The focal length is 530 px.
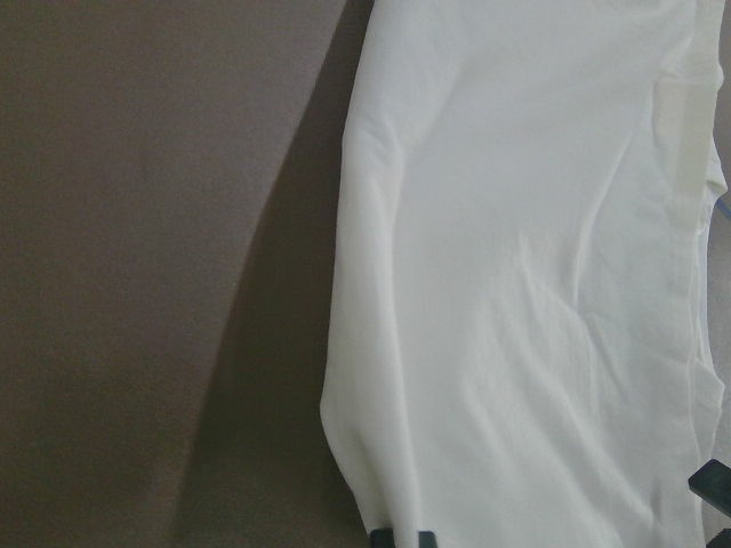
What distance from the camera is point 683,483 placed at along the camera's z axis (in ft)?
1.046

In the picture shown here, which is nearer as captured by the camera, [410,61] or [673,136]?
[410,61]

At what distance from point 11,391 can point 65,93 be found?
0.084 meters

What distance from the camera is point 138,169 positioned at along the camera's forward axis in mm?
161

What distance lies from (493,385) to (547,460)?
4.9cm

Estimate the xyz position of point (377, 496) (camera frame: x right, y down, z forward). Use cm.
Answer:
(0.3, 6.3, 15.2)

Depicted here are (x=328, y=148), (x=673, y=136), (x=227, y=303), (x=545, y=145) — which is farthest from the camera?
(x=673, y=136)

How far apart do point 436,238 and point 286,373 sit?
9.1 cm

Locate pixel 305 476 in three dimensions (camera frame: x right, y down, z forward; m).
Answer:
(-0.020, 0.067, 0.179)

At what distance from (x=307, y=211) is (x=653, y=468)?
0.827ft

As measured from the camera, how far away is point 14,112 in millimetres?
144

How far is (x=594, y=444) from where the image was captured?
271 millimetres

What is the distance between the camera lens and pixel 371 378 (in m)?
0.163

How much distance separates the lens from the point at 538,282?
0.263 m

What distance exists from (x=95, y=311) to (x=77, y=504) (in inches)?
2.01

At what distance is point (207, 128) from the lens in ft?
0.579

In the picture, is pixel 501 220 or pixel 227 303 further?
pixel 501 220

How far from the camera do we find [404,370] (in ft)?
0.685

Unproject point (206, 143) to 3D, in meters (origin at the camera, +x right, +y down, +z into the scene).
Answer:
(-0.053, -0.044, 0.176)

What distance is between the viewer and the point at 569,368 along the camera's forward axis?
26.9 centimetres

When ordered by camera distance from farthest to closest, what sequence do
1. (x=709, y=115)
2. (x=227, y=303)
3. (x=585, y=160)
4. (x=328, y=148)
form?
(x=709, y=115) > (x=585, y=160) > (x=328, y=148) > (x=227, y=303)

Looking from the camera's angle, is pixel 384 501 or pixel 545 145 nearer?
pixel 384 501

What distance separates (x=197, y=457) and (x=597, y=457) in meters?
0.207
